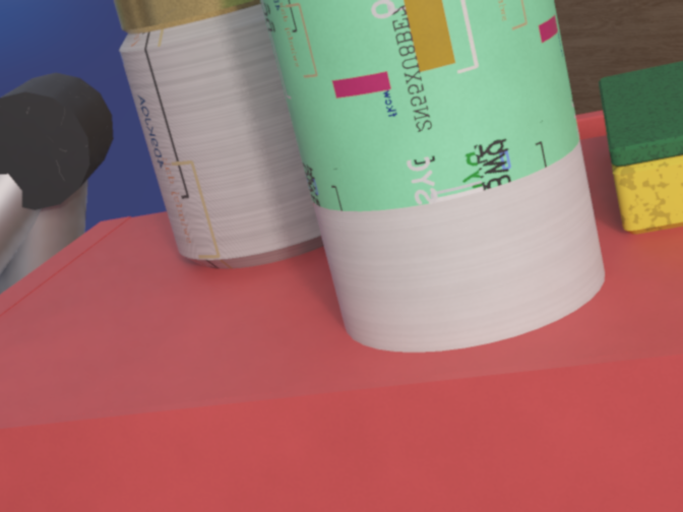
What's the depth to the spot at column 503, row 504 (cm)?
30
Is the spot at column 480, row 60 or the spot at column 609, row 236 the nearer one?
spot at column 480, row 60
Say how much deeper the spot at column 185, row 105 sits than the spot at column 293, row 420. Answer in cm.
10
What distance is the spot at column 270, row 270 from the camera at (cm)?
42
What's the camera depth reading for the spot at column 479, row 442 (cm)?
30
